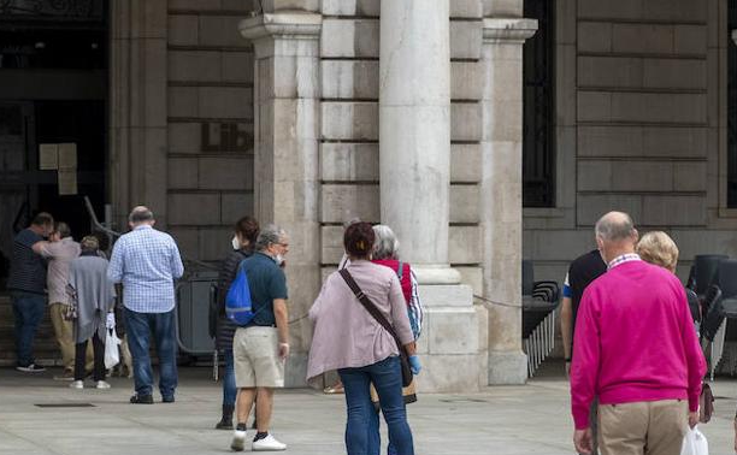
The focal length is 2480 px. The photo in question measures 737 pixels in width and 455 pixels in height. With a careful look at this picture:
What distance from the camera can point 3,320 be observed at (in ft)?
86.9

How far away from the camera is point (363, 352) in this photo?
46.3 feet

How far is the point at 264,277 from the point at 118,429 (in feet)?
9.11

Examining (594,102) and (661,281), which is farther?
(594,102)

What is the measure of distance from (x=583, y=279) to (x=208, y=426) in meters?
5.18

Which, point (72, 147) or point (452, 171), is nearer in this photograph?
point (452, 171)

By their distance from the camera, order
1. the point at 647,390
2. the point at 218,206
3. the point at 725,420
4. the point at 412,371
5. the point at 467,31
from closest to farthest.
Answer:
the point at 647,390 → the point at 412,371 → the point at 725,420 → the point at 467,31 → the point at 218,206

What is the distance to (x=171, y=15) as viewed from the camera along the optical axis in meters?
27.3

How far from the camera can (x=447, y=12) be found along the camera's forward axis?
22594 millimetres

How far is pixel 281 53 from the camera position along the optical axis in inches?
895

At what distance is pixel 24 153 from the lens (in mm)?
27964

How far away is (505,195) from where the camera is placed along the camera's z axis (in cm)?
2336

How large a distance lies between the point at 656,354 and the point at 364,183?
12.7m

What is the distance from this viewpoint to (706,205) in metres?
28.2

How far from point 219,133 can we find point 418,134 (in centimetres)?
537

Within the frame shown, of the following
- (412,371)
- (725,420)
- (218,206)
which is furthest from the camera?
(218,206)

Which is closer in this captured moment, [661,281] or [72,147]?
[661,281]

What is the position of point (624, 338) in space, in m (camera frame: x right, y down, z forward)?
(1.07, 0.47, 10.38)

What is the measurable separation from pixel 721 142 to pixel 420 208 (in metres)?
6.75

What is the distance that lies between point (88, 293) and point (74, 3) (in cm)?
621

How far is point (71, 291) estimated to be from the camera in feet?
78.2

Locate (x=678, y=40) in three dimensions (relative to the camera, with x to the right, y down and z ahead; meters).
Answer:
(3.52, -2.13, 28.07)

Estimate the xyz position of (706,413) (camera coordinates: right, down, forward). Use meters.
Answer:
(1.57, 0.87, 11.52)
